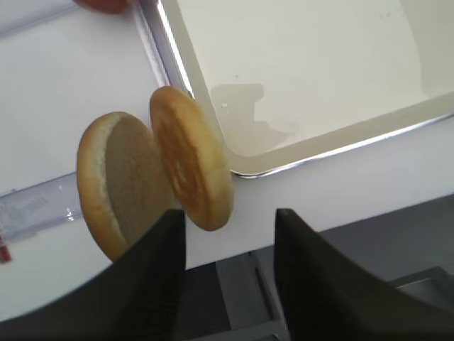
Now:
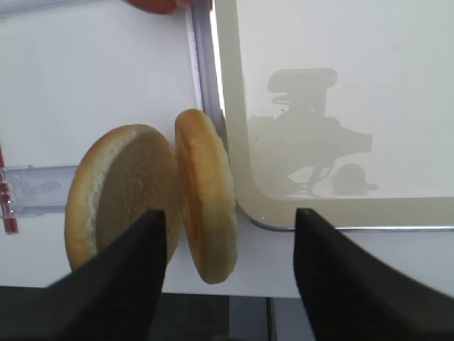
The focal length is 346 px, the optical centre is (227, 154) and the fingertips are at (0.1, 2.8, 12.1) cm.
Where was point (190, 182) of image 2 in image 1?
[179, 139]
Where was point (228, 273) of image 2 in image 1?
[229, 215]
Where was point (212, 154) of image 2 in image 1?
[193, 109]
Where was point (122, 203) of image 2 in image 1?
[123, 176]
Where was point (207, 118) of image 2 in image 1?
[179, 89]
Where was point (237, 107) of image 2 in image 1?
[199, 82]
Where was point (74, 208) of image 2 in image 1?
[85, 180]
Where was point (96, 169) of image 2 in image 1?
[95, 146]
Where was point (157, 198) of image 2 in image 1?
[148, 175]
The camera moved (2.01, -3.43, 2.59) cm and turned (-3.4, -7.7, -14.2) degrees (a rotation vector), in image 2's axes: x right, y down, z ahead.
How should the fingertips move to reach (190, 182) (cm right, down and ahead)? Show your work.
In image 1: (179, 139)
Lens distortion: small
Corrected for the turn = (179, 139) rotated by (3.4, 7.7, 14.2) degrees = (233, 113)
Parallax in y = 113 - 182 = -69 px
Pixels from centre = 113 - 154 = -41 px
Depth = (focal length * move down - pixels from centre * move ahead) / parallax = (346 * (-3.43) - (-41) * 2.59) / (-69) = (-1186.78 - (-106.19)) / (-69) = -1080.59 / (-69) = 15.7 cm
Right of the camera = (x - centre x) * depth / focal length = (190 - 227) * 15.7 / 346 = -1.7 cm
Down from the camera = (y - centre y) * depth / focal length = (182 - 154) * 15.7 / 346 = 1.3 cm
Offset = (right, down, depth) - fingertips = (-1.7, 1.3, 15.7) - (0.1, 2.8, 12.1) = (-1.8, -1.5, 3.6) cm
Between the fingers? no
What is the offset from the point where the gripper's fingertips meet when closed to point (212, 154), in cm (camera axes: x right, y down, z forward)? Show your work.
In image 1: (193, 109)
Lens distortion: small
Corrected for the turn = (193, 109) rotated by (3.4, 7.7, 14.2) degrees = (254, 87)
Parallax in y = 87 - 154 = -67 px
Pixels from centre = 87 - 154 = -67 px
Depth = (focal length * move down - pixels from centre * move ahead) / parallax = (346 * (-3.43) - (-67) * 2.59) / (-67) = (-1186.78 - (-173.53)) / (-67) = -1013.25 / (-67) = 15.1 cm
Right of the camera = (x - centre x) * depth / focal length = (212 - 227) * 15.1 / 346 = -0.7 cm
Down from the camera = (y - centre y) * depth / focal length = (154 - 154) * 15.1 / 346 = 0.0 cm
Offset = (right, down, depth) - fingertips = (-0.7, 0.0, 15.1) - (0.1, 2.8, 12.1) = (-0.8, -2.8, 3.0) cm
Between the fingers? no
